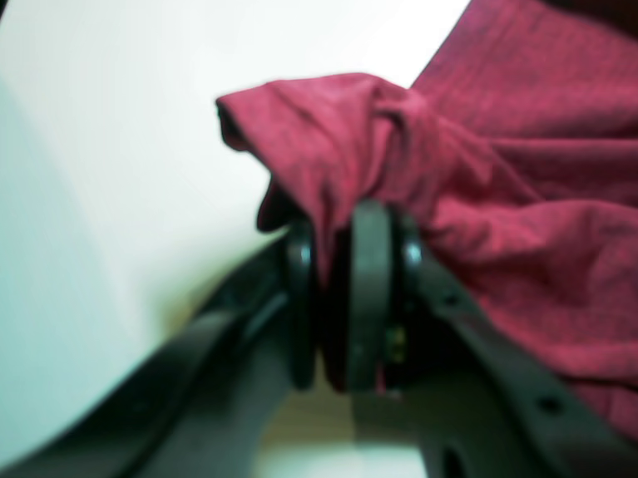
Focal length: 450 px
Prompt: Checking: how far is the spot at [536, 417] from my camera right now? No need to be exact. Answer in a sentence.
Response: Its depth is about 0.06 meters.

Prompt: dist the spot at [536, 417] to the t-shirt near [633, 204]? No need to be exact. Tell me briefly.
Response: Somewhere around 0.15 meters.

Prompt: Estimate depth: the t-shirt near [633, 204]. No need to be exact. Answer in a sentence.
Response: The depth is 0.17 meters.

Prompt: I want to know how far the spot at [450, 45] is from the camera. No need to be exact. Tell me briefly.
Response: 0.20 meters, roughly.

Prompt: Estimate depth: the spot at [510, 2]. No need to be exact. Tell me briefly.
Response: About 0.20 meters.

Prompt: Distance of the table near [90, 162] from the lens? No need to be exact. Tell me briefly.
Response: 0.21 meters, roughly.

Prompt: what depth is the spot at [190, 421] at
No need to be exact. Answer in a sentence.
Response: That's 0.06 meters.

